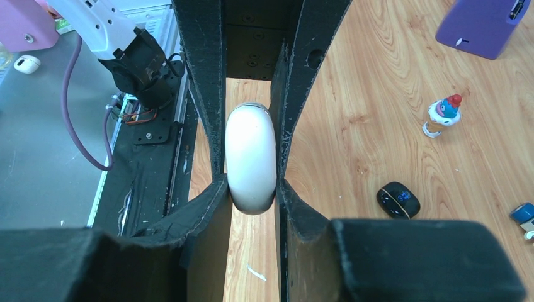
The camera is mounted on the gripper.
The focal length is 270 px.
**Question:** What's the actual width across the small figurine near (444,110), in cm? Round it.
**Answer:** 4

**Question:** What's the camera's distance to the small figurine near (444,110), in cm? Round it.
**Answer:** 37

